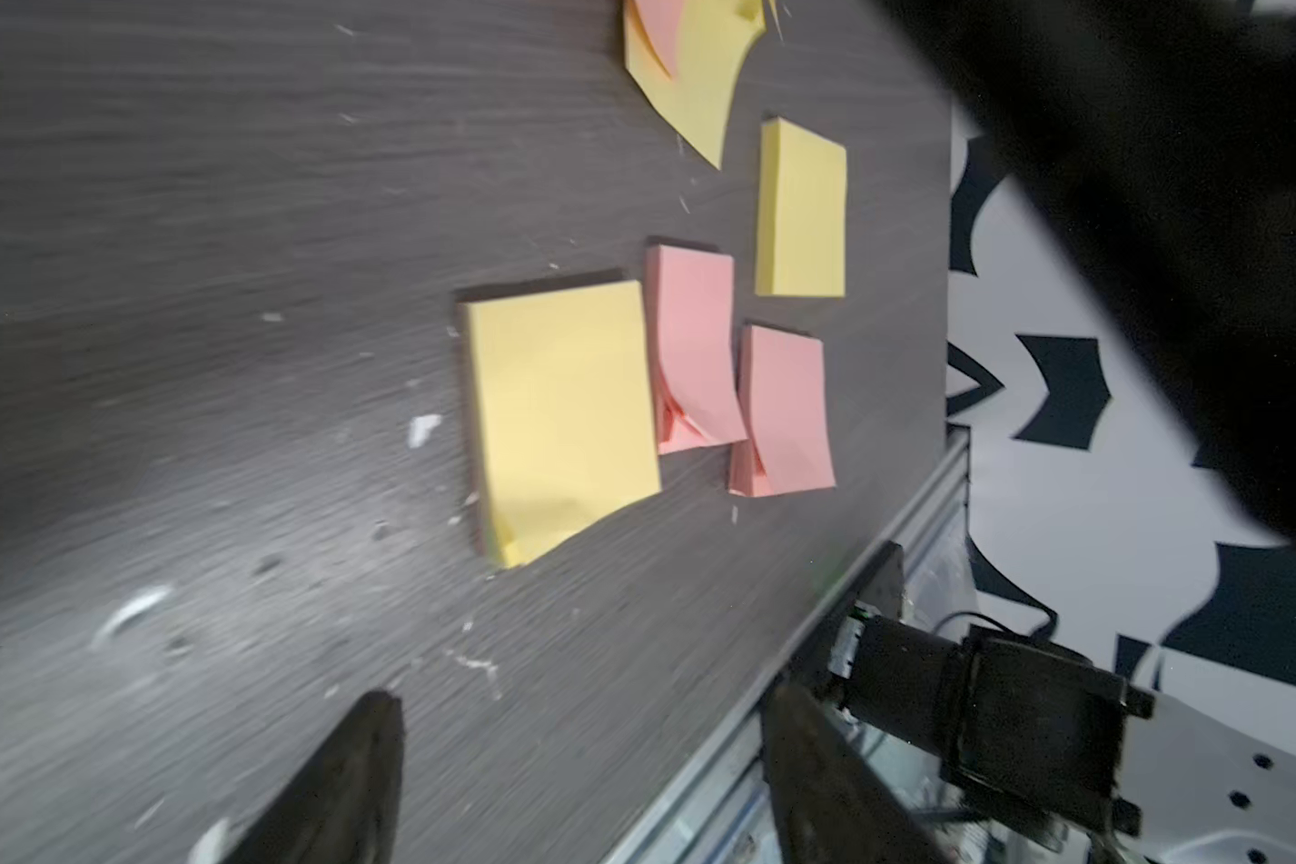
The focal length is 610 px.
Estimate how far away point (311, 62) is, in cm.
14.4
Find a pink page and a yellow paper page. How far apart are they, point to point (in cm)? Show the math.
Pink page: at (686, 275), depth ~ 24.6 cm
Yellow paper page: at (558, 347), depth ~ 19.8 cm
Gap across the image ~ 5.8 cm
Depth gap = 24.6 - 19.8 = 4.8 cm
Straight-line distance = sqrt(gap across the image**2 + depth gap**2) = sqrt(5.8**2 + 4.8**2) = 7.5 cm
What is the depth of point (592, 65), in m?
0.21
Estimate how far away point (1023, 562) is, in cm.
60.9
